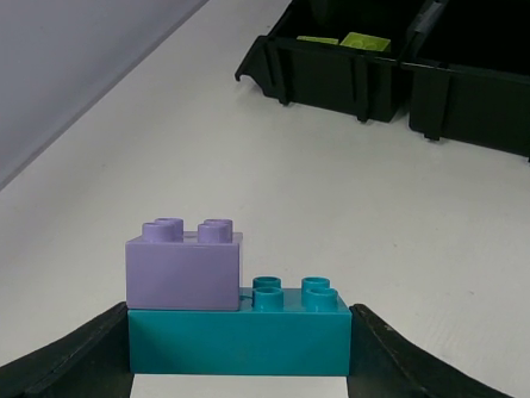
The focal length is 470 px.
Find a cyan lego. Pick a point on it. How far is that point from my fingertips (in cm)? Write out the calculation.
Where the fingertips would meet: at (236, 315), depth ≈ 14.9 cm
Cyan lego: at (286, 331), depth ≈ 12.9 cm
Ahead = object depth - fingertip depth = 12.9 - 14.9 = -2.0 cm
Right of the fingertips ≈ 1.5 cm
Down from the fingertips ≈ 0.2 cm
Distance = √(ahead² + right² + down²) = √((-2.0)² + 1.5² + 0.2²) = 2.5 cm
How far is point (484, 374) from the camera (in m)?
0.311
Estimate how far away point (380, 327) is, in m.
0.121
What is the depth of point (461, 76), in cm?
35.8
